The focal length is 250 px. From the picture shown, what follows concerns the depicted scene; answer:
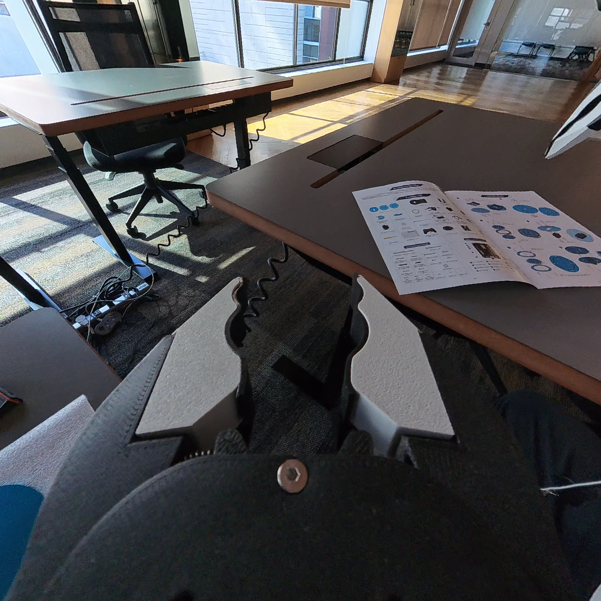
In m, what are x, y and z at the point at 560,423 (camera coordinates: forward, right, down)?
(0.459, 0.474, 0.223)

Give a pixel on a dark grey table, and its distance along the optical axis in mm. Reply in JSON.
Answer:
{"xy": [423, 156], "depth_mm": 668}

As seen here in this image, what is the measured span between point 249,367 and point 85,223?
159.6 centimetres

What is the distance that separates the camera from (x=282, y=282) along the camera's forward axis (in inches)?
56.22

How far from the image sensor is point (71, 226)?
167.0 cm

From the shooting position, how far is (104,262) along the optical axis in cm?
146.4

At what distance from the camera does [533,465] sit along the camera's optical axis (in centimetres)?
42.1

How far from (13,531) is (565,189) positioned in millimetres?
1024

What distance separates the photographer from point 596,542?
13.64 inches

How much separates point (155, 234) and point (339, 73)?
516.1 centimetres

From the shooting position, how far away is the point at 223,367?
7.9 centimetres

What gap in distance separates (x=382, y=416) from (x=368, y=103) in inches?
218.83

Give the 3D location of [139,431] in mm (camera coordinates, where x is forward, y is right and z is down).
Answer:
(62, -40, 32)

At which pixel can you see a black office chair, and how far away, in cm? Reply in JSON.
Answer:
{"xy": [146, 162], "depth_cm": 139.9}

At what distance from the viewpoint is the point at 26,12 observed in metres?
1.965

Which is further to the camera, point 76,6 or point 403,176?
point 76,6

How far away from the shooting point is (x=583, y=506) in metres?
0.371

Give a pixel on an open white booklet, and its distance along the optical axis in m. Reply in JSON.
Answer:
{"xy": [481, 237], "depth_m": 0.400}

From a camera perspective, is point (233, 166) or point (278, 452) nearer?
point (278, 452)

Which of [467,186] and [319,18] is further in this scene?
[319,18]
